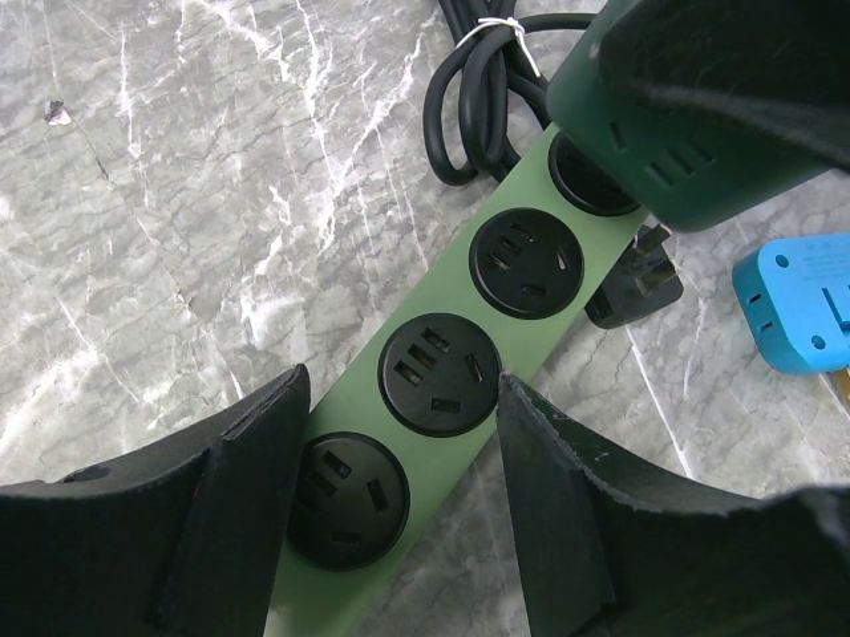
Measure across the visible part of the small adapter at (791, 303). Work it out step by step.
Actual size ≈ 5.8 cm
Opposite edges: (791, 238), (791, 373)
Size in the image = 373 - 238 = 135 px
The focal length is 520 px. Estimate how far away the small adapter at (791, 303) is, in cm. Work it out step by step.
Depth = focal length · actual size / size in the image = 520 · 5.8 / 135 = 22.3 cm
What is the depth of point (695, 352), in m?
0.211
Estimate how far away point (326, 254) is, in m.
0.208
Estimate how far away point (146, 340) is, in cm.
18.7
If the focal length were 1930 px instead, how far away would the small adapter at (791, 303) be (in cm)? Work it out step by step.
Depth = focal length · actual size / size in the image = 1930 · 5.8 / 135 = 82.9 cm
